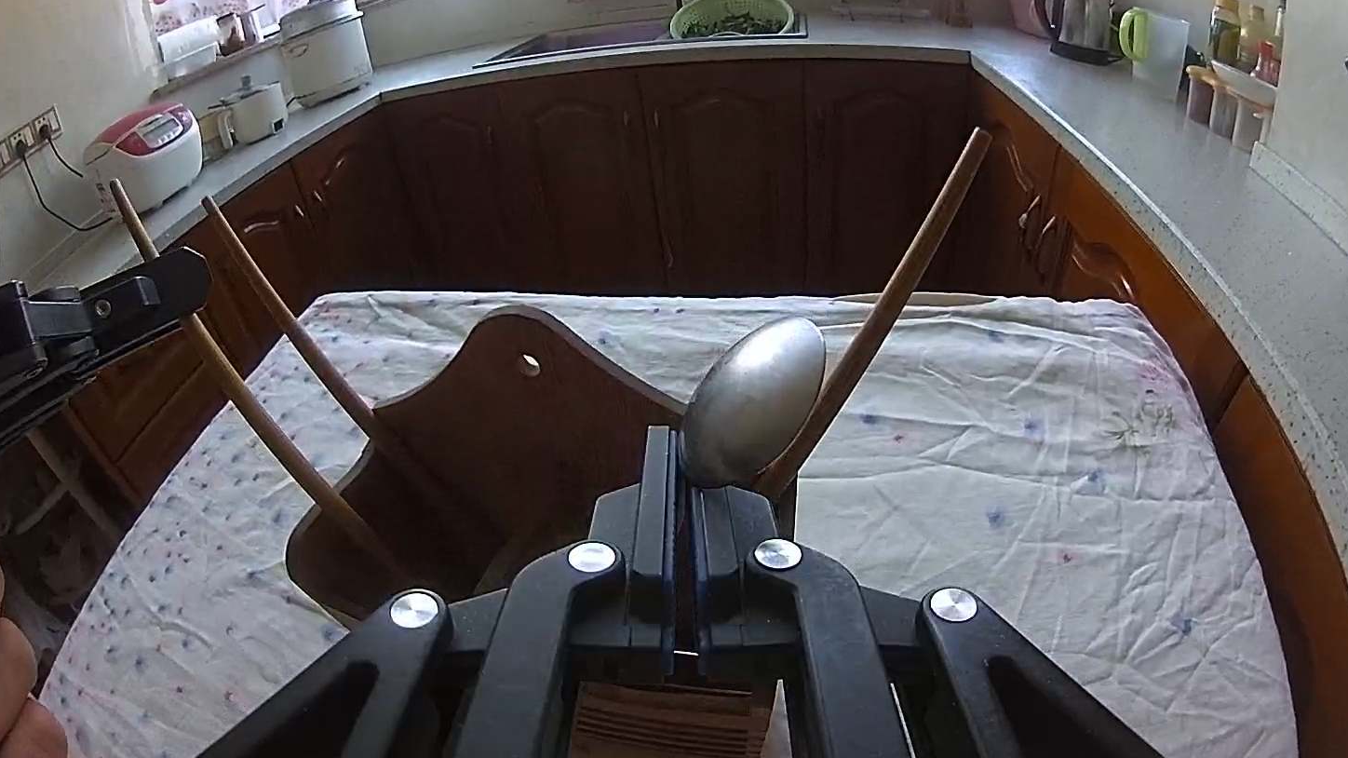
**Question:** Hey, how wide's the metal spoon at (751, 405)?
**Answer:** 1.9 cm, roughly.

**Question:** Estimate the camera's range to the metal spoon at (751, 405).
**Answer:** Estimated at 9.4 cm.

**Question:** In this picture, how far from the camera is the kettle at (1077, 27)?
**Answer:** The kettle at (1077, 27) sits about 91.6 cm away.

